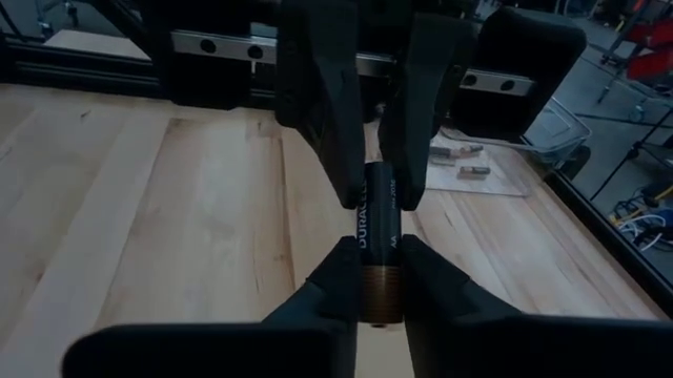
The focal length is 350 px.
What's the actual width across the black-and-copper AA battery?
1.1 cm
Determine the length of the black-and-copper AA battery.
[A] 2.2 cm [B] 1.1 cm [C] 9.9 cm [D] 4.7 cm
[D] 4.7 cm
What's the camera's distance to the black-and-copper AA battery?
[A] 10.2 cm [B] 6.2 cm
[A] 10.2 cm
